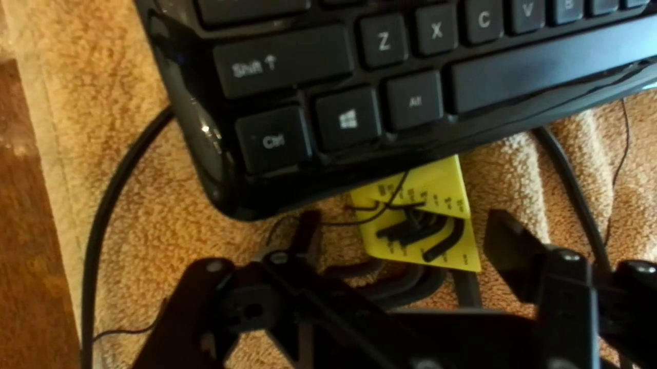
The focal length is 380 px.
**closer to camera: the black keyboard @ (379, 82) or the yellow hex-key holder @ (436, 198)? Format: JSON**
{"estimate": "black keyboard"}

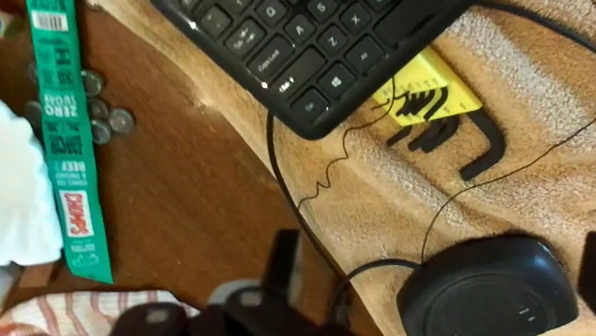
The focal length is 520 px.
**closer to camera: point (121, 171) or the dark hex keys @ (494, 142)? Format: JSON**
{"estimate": "dark hex keys @ (494, 142)"}

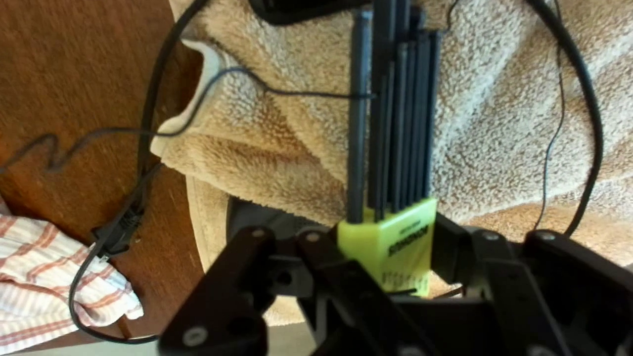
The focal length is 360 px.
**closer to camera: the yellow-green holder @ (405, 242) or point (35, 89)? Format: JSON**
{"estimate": "yellow-green holder @ (405, 242)"}

